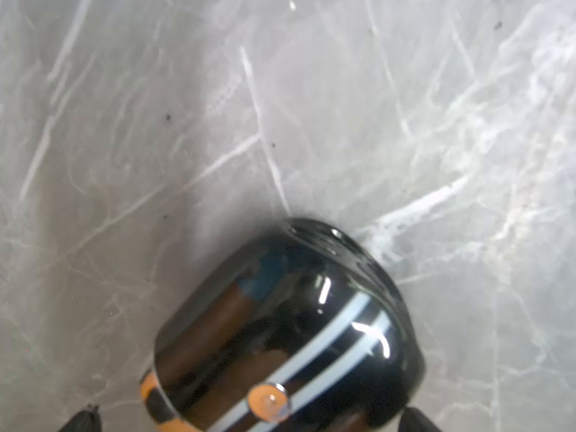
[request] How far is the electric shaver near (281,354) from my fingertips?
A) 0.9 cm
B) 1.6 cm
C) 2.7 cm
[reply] C)
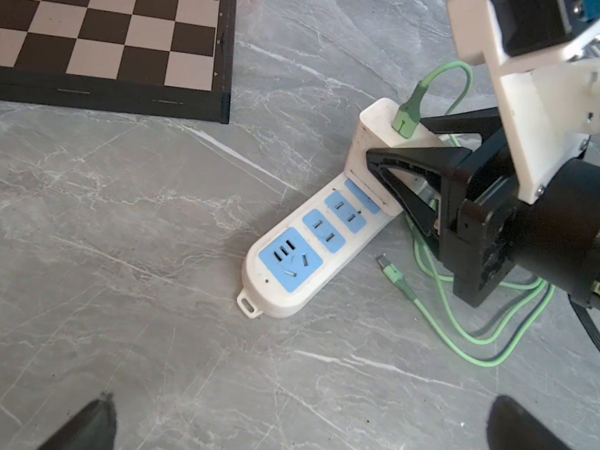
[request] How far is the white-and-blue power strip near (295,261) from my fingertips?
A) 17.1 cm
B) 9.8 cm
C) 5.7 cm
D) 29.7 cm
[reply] A)
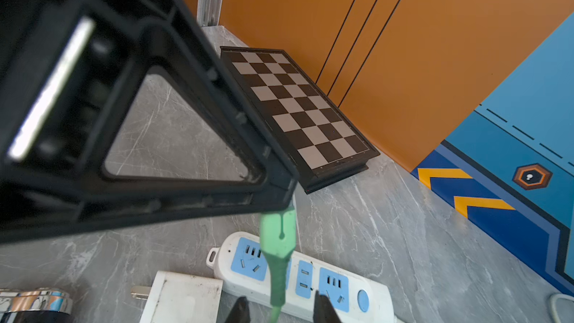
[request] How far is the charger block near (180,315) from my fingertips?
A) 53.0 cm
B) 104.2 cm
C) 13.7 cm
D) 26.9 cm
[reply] C)
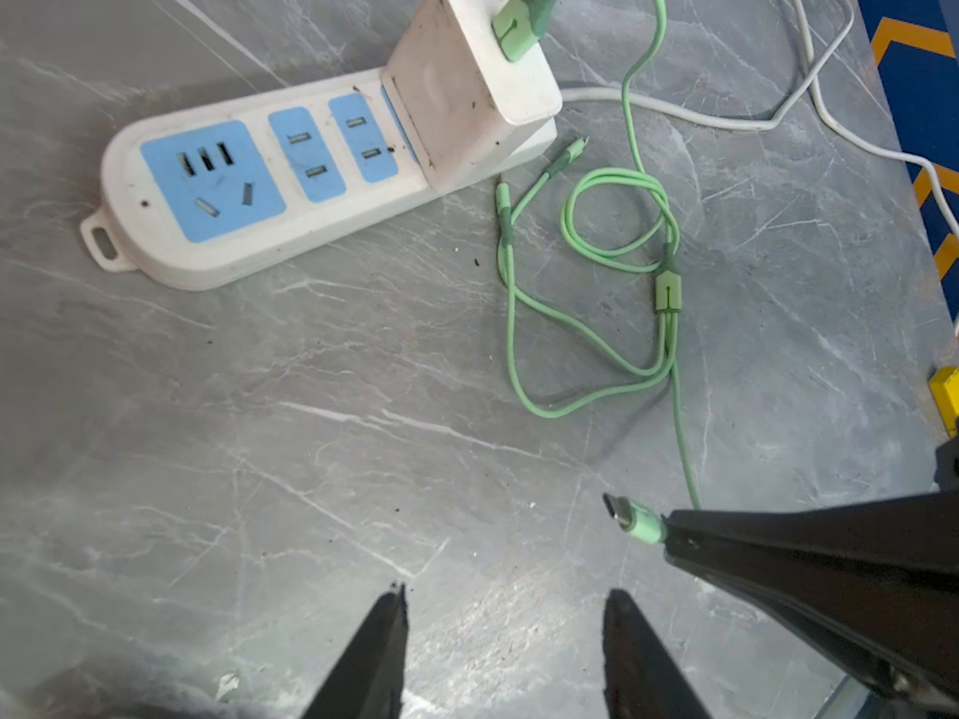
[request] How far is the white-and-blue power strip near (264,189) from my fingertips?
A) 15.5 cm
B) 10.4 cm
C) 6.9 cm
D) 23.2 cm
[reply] A)
